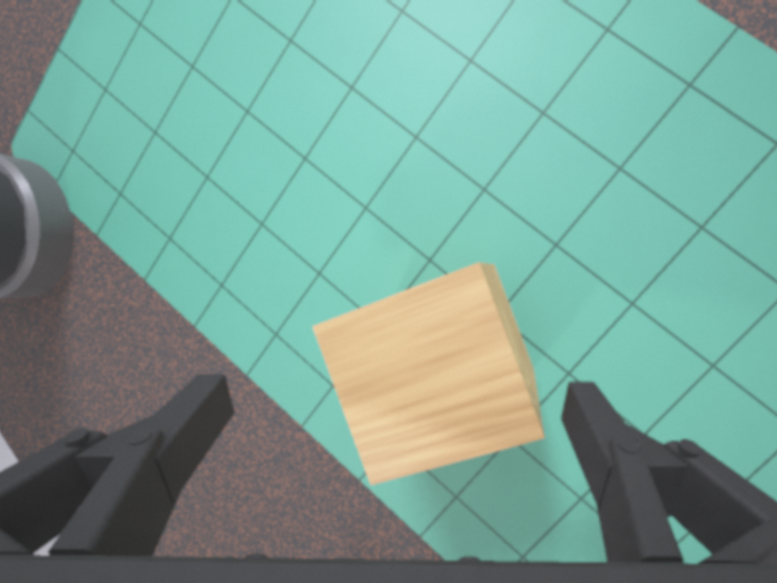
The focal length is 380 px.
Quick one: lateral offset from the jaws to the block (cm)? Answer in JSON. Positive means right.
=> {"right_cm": 1.1}
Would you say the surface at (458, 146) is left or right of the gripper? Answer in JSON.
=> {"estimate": "right"}
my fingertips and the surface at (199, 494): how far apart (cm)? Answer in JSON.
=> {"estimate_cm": 19.7}
